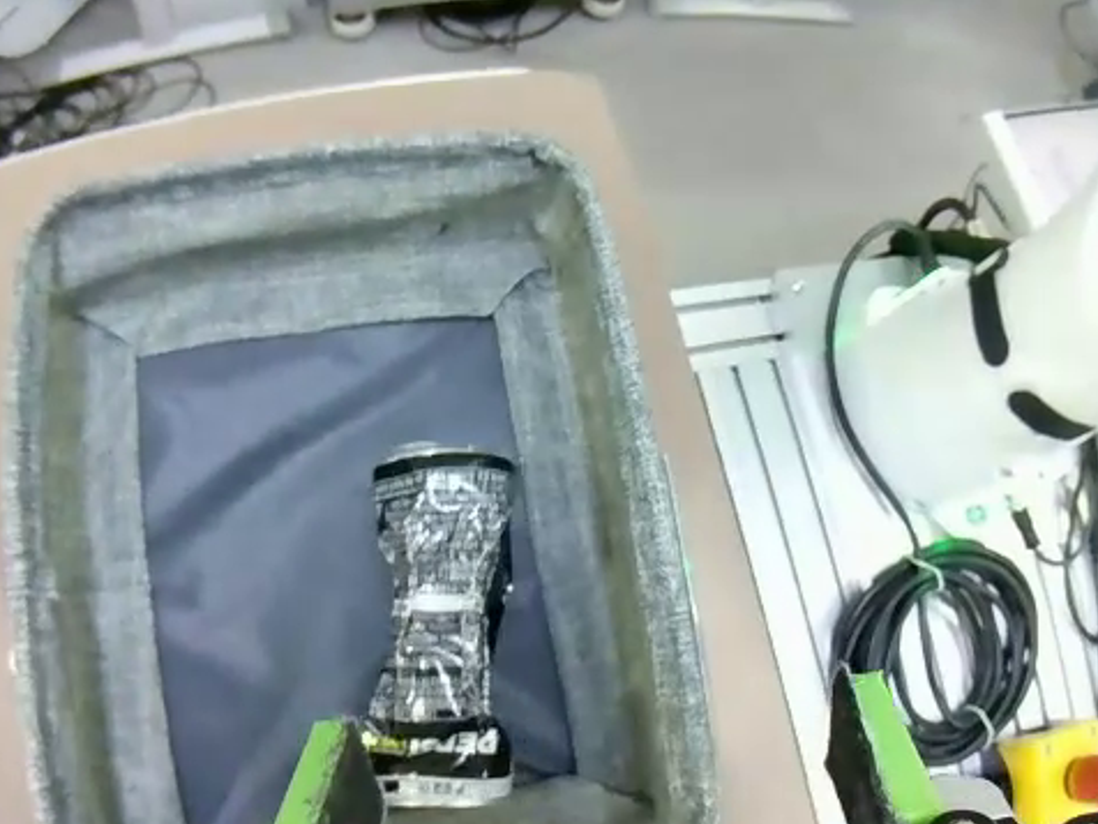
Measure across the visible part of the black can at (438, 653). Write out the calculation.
Real size ≈ 12.8 cm
Edge pixels: (437, 807), (440, 446)
Size in the image = √((440 − 437)² + (807 − 446)²) = 361 px
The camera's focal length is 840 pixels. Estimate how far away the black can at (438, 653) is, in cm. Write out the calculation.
Distance = focal length × real size ÷ size in the image = 840 × 12.8 ÷ 361 = 29.8 cm
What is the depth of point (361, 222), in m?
0.322
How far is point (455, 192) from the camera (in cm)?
32.2
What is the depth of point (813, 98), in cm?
154.7
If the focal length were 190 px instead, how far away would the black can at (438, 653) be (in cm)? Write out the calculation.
Distance = focal length × real size ÷ size in the image = 190 × 12.8 ÷ 361 = 6.7 cm
